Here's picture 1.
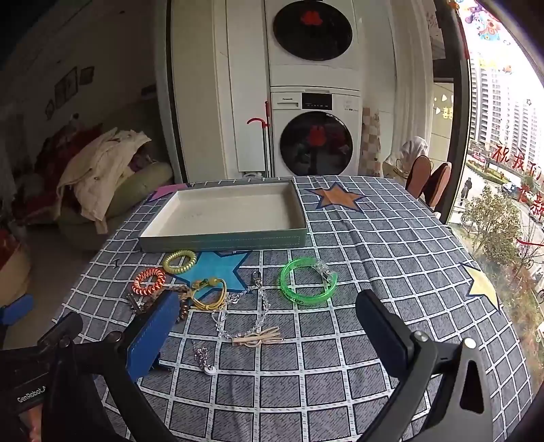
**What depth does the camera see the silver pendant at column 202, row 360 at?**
In camera coordinates, the silver pendant at column 202, row 360 has a depth of 7.3 inches.

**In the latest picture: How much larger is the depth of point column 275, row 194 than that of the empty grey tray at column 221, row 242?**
Measured from the camera, point column 275, row 194 sits behind the empty grey tray at column 221, row 242 by 6.8 inches.

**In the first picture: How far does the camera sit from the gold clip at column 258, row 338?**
The picture puts the gold clip at column 258, row 338 at a depth of 8.1 inches.

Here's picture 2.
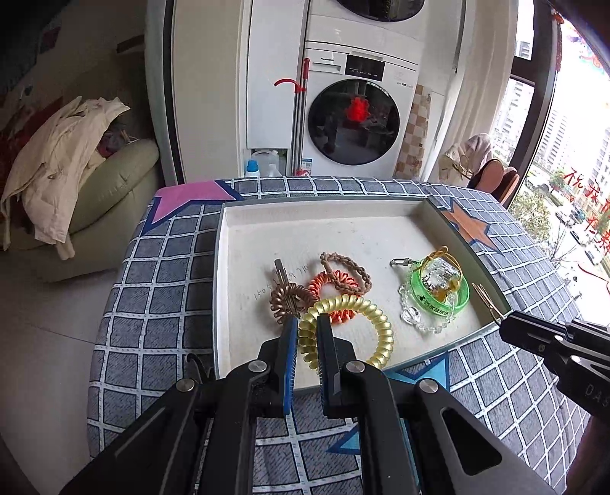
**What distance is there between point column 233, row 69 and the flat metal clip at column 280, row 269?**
As the crow flies, point column 233, row 69 to the flat metal clip at column 280, row 269 is 32.3 inches.

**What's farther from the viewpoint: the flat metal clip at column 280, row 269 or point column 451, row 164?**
Between the flat metal clip at column 280, row 269 and point column 451, row 164, the greater distance from the camera belongs to point column 451, row 164.

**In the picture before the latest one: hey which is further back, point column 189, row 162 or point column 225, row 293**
Ranking point column 189, row 162 and point column 225, row 293 by depth, the farther comes out as point column 189, row 162.

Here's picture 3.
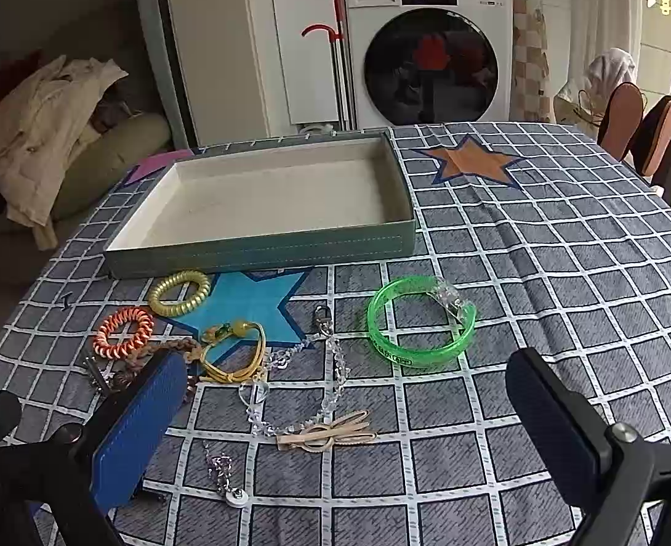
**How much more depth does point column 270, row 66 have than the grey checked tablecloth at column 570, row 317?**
The additional distance from the camera to point column 270, row 66, beyond the grey checked tablecloth at column 570, row 317, is 35.6 inches.

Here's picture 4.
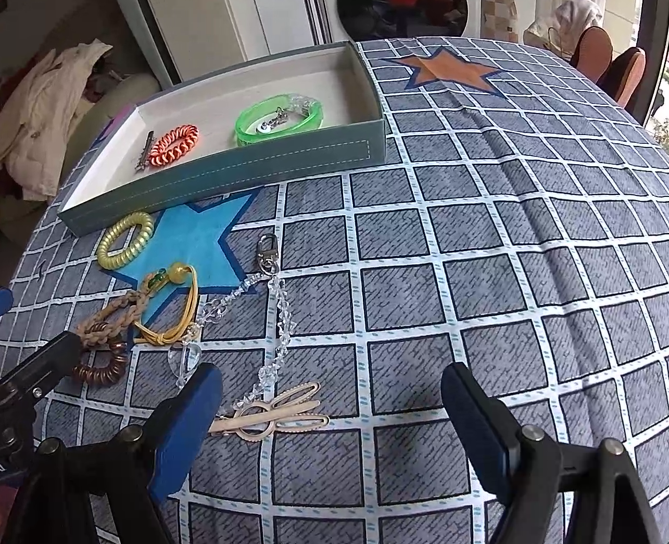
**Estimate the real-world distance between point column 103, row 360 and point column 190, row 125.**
Point column 190, row 125 lies at a distance from point column 103, row 360 of about 9.1 inches.

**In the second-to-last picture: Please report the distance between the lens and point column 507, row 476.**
The distance between the lens and point column 507, row 476 is 6.6 inches.

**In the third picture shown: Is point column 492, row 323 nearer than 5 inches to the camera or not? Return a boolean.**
false

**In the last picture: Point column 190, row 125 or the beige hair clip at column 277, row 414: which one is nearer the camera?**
From the camera's viewpoint, the closer of point column 190, row 125 and the beige hair clip at column 277, row 414 is the beige hair clip at column 277, row 414.

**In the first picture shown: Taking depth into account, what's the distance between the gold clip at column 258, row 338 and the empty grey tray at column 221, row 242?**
The Euclidean distance from the gold clip at column 258, row 338 to the empty grey tray at column 221, row 242 measures 6.6 inches.

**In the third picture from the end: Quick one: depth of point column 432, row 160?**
The scene depth at point column 432, row 160 is 52.0 inches.

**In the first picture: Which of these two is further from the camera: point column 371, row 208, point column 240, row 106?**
Measured from the camera, the farther of point column 371, row 208 and point column 240, row 106 is point column 240, row 106.

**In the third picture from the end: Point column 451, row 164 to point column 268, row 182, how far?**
distance from point column 451, row 164 to point column 268, row 182 is roughly 37.6 inches

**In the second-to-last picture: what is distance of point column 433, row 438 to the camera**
The camera's distance to point column 433, row 438 comes out to 7.7 inches.

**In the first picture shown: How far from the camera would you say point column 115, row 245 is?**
The distance from the camera to point column 115, row 245 is 14.6 inches.

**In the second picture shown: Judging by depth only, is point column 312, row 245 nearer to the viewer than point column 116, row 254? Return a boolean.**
true

